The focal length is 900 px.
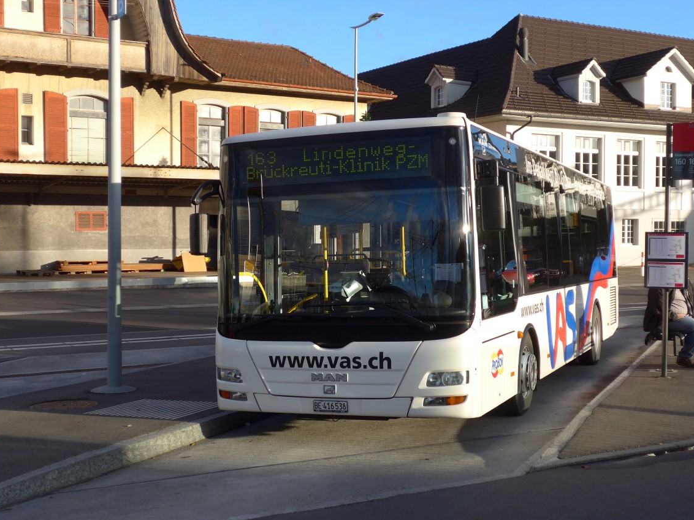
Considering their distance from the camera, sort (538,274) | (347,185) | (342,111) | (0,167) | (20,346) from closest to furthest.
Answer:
(347,185) < (538,274) < (20,346) < (0,167) < (342,111)

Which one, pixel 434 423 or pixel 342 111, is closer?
pixel 434 423

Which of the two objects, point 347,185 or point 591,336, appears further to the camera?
point 591,336

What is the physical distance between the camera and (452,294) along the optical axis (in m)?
7.20

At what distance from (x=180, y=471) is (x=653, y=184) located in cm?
4235

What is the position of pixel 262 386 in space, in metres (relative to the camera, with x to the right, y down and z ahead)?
(-0.71, 1.07, 7.54)

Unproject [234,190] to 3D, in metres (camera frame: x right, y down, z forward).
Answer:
(-0.98, -0.60, 7.78)

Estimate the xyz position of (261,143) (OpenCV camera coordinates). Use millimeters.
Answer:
(-742, -1010, 7777)

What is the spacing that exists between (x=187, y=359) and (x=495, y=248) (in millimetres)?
6597

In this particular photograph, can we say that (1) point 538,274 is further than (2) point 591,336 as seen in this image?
No

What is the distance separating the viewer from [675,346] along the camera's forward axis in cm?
1303

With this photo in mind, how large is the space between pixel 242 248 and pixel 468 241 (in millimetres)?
1933

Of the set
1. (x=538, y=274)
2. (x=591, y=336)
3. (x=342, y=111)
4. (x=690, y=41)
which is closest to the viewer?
(x=538, y=274)

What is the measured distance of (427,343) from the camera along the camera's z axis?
7118mm

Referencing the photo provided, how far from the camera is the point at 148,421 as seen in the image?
8.12 m

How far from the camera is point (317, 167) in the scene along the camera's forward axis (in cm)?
763

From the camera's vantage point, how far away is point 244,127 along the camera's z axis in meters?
36.0

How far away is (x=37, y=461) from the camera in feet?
21.9

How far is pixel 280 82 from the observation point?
3623cm

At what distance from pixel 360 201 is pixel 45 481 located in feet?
10.6

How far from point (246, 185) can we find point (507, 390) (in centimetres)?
300

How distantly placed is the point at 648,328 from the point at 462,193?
5.82 meters

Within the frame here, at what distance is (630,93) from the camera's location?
45382mm
